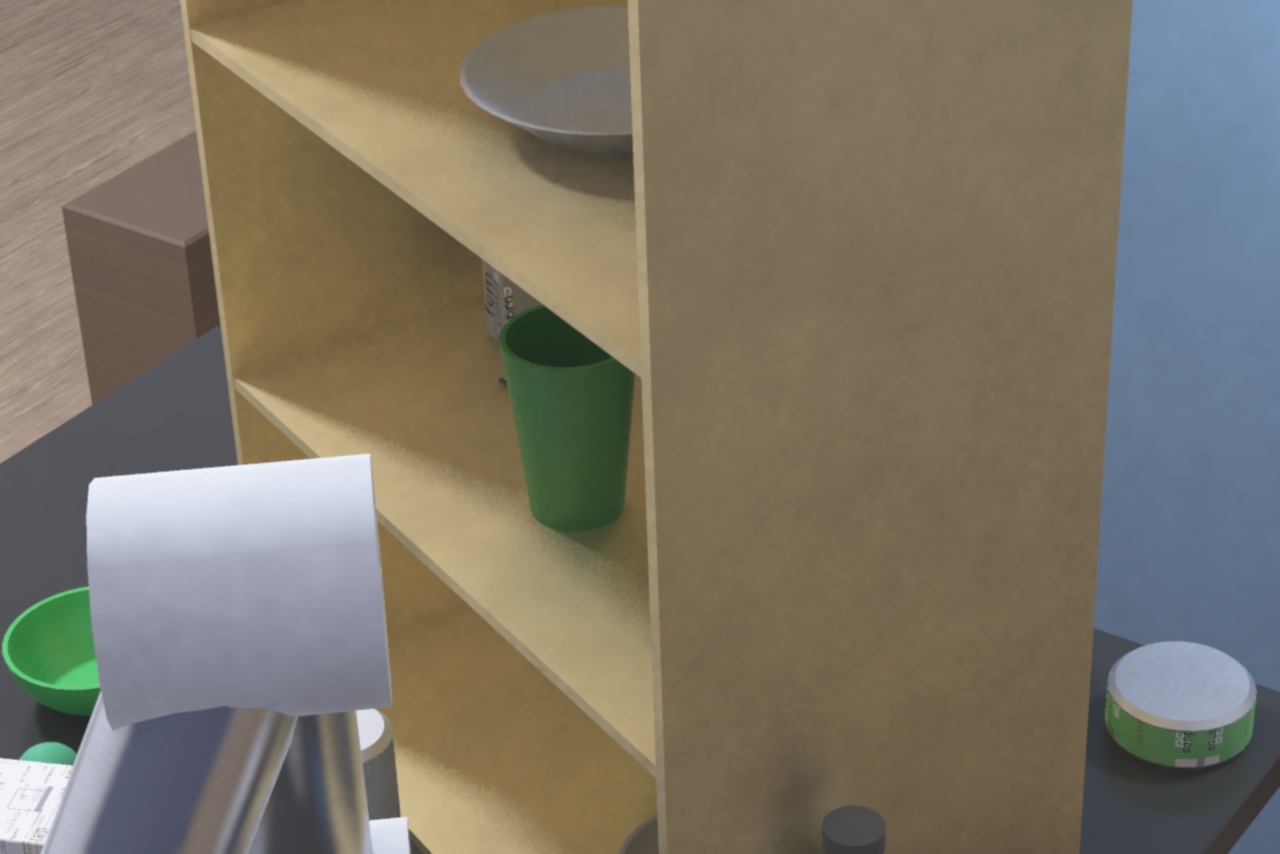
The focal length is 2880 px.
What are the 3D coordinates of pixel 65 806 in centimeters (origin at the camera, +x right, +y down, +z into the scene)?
(-24.5, 16.2, 122.6)

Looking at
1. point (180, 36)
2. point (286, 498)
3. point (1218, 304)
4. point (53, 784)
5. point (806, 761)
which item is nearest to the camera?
point (286, 498)

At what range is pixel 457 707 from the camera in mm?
1714

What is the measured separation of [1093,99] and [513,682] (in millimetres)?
612

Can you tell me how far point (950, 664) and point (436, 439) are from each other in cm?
33.2

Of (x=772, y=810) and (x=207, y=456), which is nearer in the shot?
(x=772, y=810)

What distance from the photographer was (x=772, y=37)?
1159 mm

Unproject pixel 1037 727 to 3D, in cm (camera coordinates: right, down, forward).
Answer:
(20.1, 15.2, 145.3)

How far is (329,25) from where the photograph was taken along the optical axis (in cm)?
151.5

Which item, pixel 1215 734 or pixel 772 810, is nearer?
pixel 772 810

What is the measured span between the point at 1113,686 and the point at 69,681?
2.062 feet

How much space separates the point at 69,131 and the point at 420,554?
121.06 inches

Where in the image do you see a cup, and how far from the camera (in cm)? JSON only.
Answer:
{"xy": [568, 420], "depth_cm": 144.1}

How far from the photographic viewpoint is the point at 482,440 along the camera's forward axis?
1.564m

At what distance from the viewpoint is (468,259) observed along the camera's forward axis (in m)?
1.688

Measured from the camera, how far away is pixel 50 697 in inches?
66.74

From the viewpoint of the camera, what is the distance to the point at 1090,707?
5.599 ft

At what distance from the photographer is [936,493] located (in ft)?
4.375
